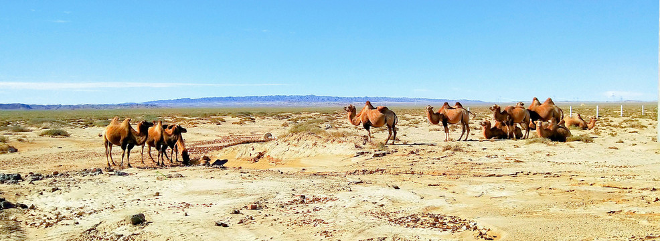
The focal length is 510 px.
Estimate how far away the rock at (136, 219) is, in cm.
735.2
